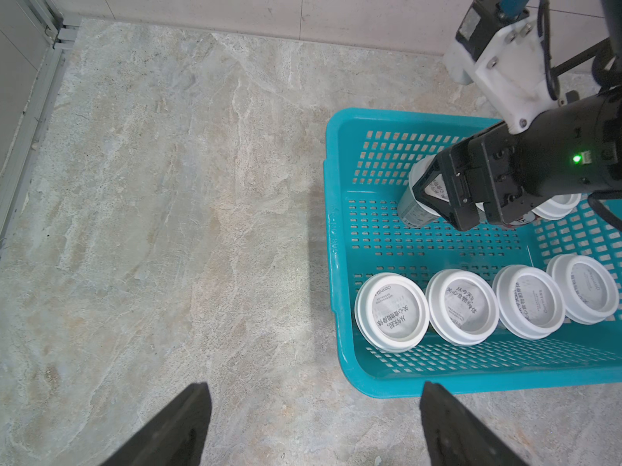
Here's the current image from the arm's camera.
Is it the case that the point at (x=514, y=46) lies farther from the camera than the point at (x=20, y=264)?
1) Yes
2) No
2) No
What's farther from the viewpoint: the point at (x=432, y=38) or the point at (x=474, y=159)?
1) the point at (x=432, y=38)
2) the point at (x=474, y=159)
1) the point at (x=432, y=38)
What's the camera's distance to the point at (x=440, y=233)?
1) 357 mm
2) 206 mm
1) 357 mm
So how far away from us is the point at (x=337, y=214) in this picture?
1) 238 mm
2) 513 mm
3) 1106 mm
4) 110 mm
1) 238 mm
